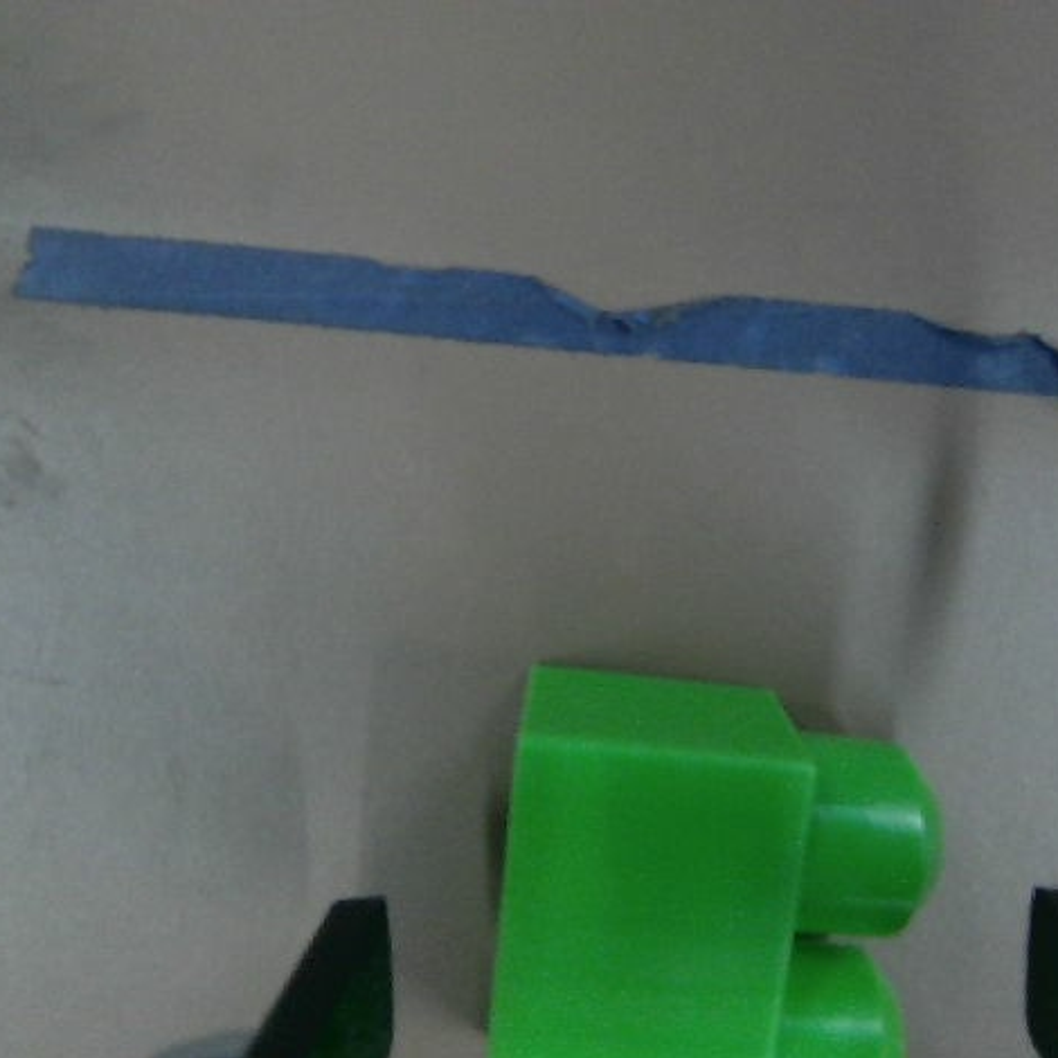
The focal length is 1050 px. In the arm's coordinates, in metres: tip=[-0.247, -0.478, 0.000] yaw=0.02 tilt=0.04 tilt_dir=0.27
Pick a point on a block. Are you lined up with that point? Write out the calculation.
Block: pixel (667, 881)
Spot straight below the gripper: (703, 917)
Error right in the image ≈ -0.008 m
Error up in the image ≈ 0.018 m
Image right, in the arm's axes = (cos(yaw), sin(yaw)) = (cos(0.02), sin(0.02)) = (1.000, 0.020)
Image up, in the arm's axes = (-sin(yaw), cos(yaw)) = (-0.020, 1.000)
Move = error right * image right + error up * image up = -0.008 * (1.000, 0.020) + 0.018 * (-0.020, 1.000) = (-0.008, 0.018) m
Goal = tip + move = (-0.247, -0.478) + (-0.008, 0.018) = (-0.255, -0.460) m
Distance to move = sqrt((-0.008)^2 + 0.018^2) = 0.01970 m
Lined up (within 0.02 m)? 0.01970 < 0.02, so yes
